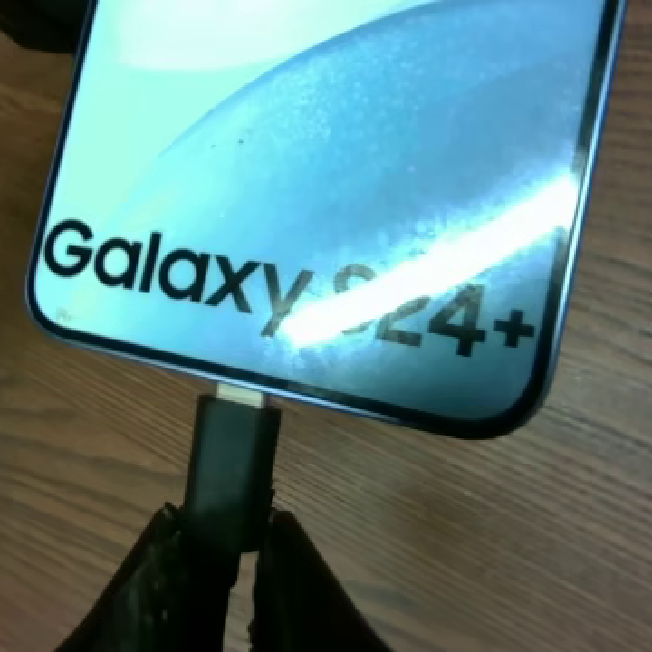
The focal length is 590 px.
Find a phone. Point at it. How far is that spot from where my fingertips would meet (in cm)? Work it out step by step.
Where the fingertips would meet: at (238, 539), depth ≈ 9.5 cm
Phone: at (319, 183), depth ≈ 8.0 cm
Ahead = object depth - fingertip depth = 8.0 - 9.5 = -1.5 cm
Right of the fingertips ≈ 1.1 cm
Down from the fingertips ≈ -5.4 cm
Straight-line distance = √(ahead² + right² + down²) = √((-1.5)² + 1.1² + (-5.4)²) = 5.7 cm
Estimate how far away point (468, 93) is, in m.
0.07
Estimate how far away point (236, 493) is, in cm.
7.9
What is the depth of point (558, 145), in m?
0.07
